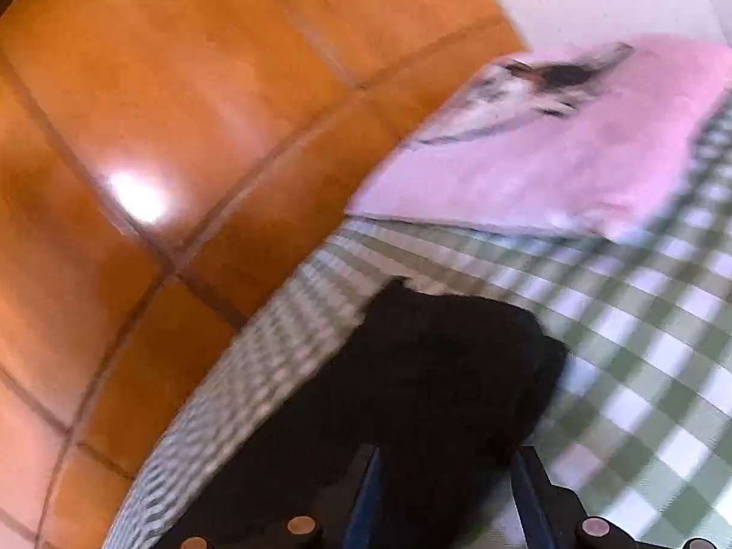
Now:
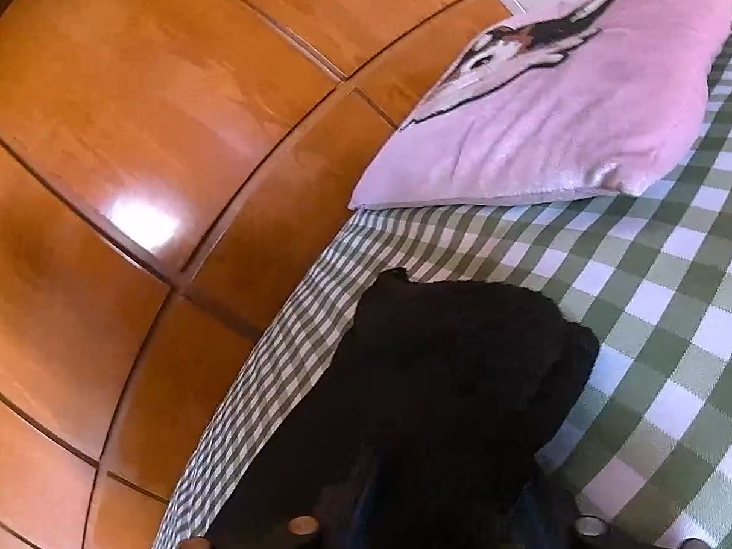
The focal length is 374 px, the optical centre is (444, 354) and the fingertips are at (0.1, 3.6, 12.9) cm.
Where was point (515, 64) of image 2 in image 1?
[527, 106]
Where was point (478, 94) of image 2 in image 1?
[488, 129]
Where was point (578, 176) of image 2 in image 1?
[567, 219]
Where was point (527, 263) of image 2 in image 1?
[517, 287]
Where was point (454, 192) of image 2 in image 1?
[458, 216]
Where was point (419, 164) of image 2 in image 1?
[427, 186]
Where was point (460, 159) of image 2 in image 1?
[467, 187]
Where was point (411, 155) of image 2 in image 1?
[420, 176]
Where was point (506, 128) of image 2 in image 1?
[511, 167]
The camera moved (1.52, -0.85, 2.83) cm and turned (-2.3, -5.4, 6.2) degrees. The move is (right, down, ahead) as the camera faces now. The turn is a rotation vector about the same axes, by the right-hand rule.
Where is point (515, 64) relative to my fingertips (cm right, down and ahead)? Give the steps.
Same point in image 1: (527, 106)
Lens distortion: too large to triangulate
Estimated depth ≈ 21.0 cm
Right of the camera ≈ 5.2 cm
Down from the camera ≈ -21.4 cm
Offset = (right, down, depth) - fingertips = (5.2, -21.4, 21.0) - (0.1, 3.6, 12.9) = (5.1, -25.0, 8.1) cm
Between the fingers? no
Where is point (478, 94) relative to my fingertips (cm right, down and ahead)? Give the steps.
Same point in image 1: (488, 129)
Lens distortion: too large to triangulate
Estimated depth ≈ 22.0 cm
Right of the camera ≈ 2.4 cm
Down from the camera ≈ -18.7 cm
Offset = (right, down, depth) - fingertips = (2.4, -18.7, 22.0) - (0.1, 3.6, 12.9) = (2.3, -22.3, 9.1) cm
Between the fingers? no
